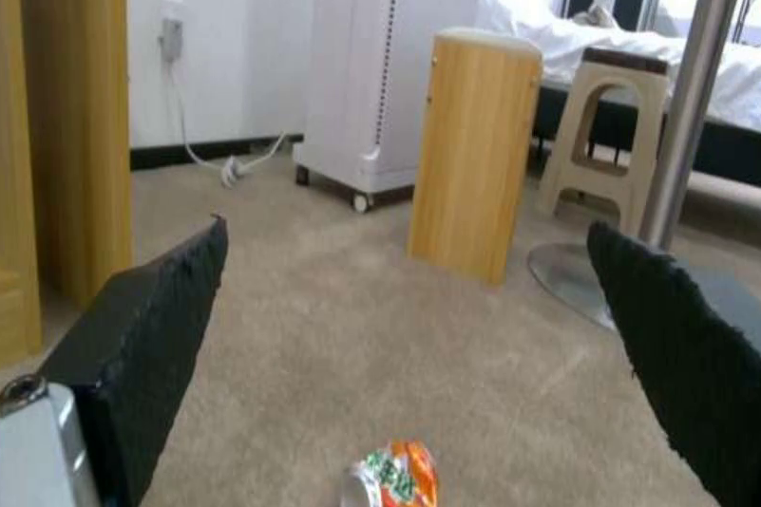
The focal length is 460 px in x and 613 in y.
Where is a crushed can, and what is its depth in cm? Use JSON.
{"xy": [390, 491], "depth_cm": 44.0}
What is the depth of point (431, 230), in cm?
104.9
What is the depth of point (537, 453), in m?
0.590
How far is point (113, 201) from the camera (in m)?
0.599
